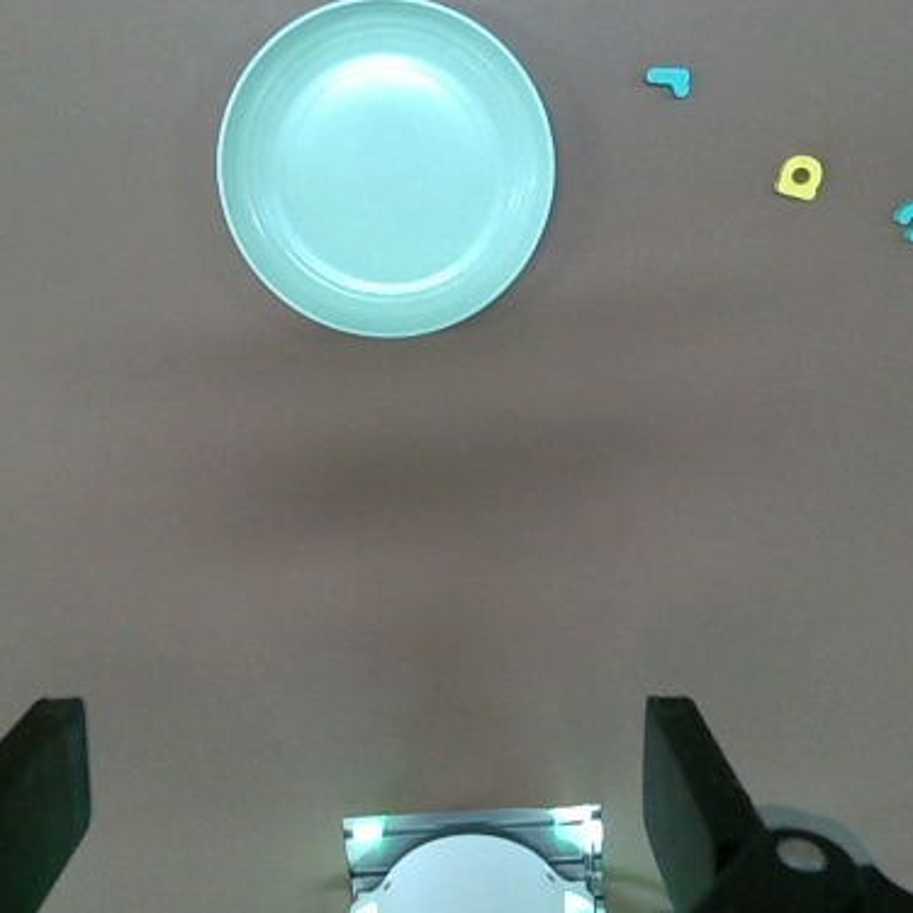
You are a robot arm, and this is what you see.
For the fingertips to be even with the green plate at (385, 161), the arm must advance forty-two centimetres.
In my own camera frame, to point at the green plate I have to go up.
